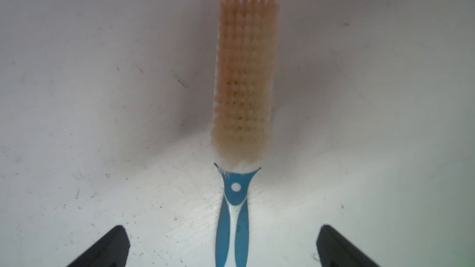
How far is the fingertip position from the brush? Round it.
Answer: ~4 inches
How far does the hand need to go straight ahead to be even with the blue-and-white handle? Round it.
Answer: ~1 inch
